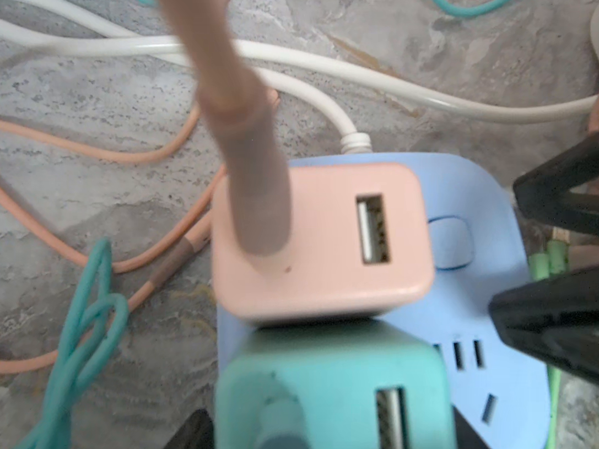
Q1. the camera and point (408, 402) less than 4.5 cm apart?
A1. no

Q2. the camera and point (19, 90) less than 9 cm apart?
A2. no

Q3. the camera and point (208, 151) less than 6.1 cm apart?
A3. no

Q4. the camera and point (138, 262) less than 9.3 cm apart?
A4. no

